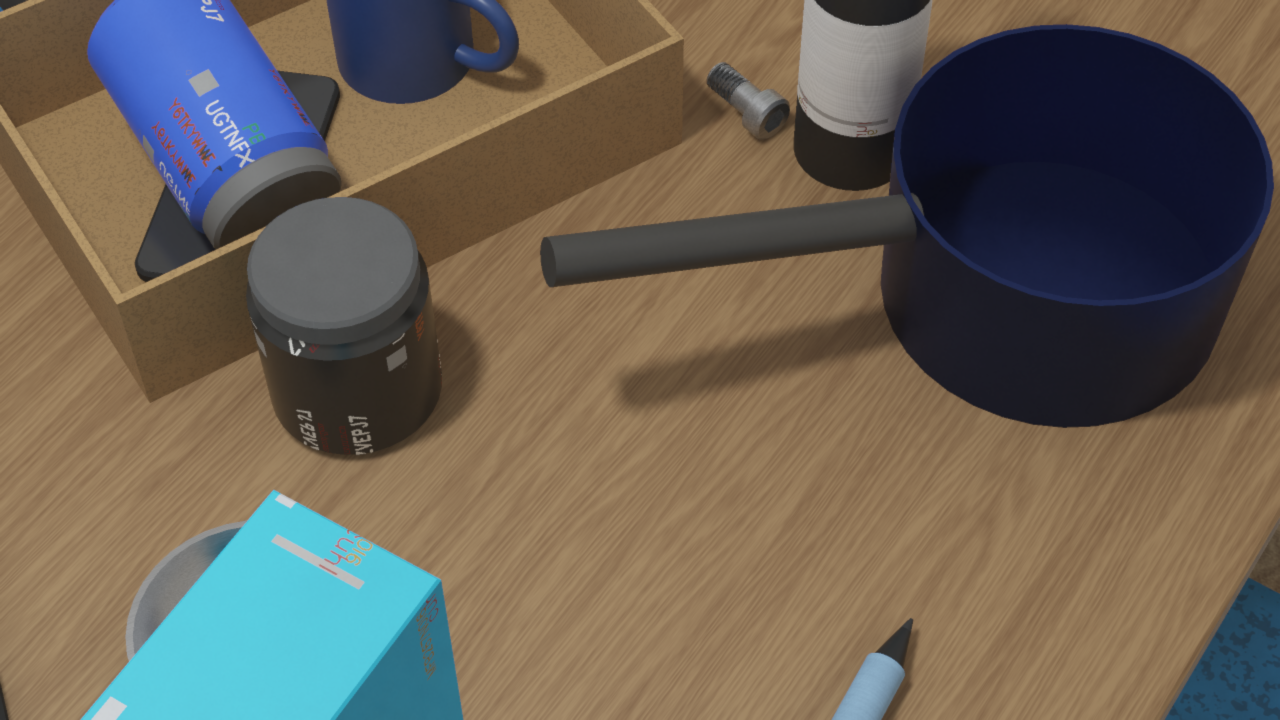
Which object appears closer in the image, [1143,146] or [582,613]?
[582,613]

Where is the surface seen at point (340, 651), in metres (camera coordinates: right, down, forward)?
(-0.078, 0.075, 0.540)

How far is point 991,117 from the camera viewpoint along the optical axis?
3.378ft

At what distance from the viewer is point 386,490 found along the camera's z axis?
3.113 feet

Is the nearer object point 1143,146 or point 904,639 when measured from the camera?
point 904,639

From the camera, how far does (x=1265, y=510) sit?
940 millimetres

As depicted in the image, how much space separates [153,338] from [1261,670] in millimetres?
1011

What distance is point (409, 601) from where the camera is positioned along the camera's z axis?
21.60 inches

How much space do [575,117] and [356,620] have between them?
502mm

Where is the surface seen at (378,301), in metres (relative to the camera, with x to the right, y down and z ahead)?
(-0.111, -0.025, 0.889)

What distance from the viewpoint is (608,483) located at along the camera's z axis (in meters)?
0.95

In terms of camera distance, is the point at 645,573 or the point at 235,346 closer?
the point at 645,573

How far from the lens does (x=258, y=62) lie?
3.260ft

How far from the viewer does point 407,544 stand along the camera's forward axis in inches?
36.68

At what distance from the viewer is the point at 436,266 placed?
102.7cm

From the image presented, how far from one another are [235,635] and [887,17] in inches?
20.59

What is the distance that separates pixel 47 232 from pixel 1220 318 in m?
0.56
